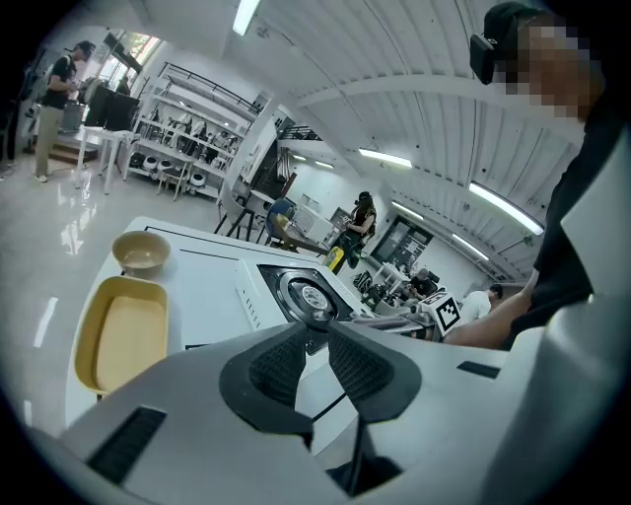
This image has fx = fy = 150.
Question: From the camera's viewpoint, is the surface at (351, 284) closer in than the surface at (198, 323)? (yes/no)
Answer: No

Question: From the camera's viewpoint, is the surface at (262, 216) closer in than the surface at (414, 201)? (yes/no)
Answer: Yes

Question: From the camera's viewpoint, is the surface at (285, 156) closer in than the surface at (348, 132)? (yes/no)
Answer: No

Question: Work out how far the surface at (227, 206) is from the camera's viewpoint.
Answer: 141 centimetres

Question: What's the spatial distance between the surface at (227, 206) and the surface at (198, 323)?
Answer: 153 centimetres

